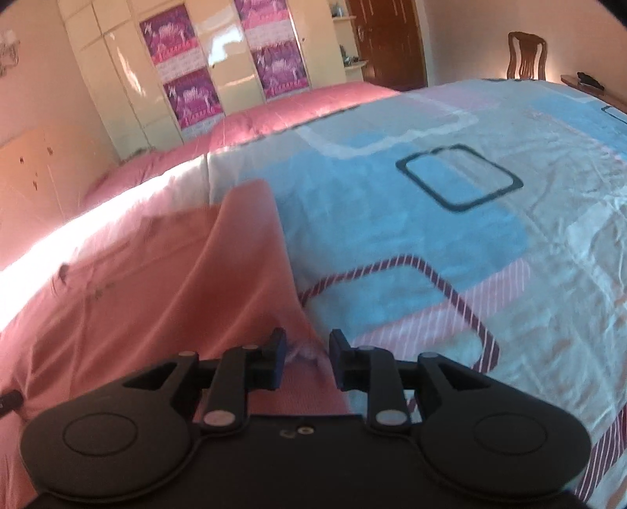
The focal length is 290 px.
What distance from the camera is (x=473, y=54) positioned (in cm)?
195.2

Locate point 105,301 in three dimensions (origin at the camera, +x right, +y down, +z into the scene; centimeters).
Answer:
(-21.7, 3.5, 25.2)

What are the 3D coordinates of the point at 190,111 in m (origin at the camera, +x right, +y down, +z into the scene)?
(-0.987, -1.314, 2.023)

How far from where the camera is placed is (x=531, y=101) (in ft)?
1.17

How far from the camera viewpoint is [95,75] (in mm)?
1476

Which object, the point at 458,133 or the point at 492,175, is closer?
the point at 492,175

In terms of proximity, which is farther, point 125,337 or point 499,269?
point 125,337

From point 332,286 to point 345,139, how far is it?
10.07 inches

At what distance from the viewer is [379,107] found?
1.453 feet

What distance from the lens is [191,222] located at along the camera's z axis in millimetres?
308

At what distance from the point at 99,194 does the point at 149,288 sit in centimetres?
160.3

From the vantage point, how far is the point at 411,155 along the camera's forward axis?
0.30 meters

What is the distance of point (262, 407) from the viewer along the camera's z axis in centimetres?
13.0

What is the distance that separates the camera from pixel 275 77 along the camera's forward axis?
2.07 metres

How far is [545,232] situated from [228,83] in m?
2.50

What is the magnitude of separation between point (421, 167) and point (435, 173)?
19 millimetres

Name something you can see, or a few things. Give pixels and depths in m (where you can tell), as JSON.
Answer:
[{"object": "cream wardrobe", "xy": [118, 67], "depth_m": 1.525}, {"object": "wooden chair", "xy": [527, 55]}, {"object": "brown door", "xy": [386, 39], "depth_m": 2.370}, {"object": "pink cover", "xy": [298, 106], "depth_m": 1.438}]
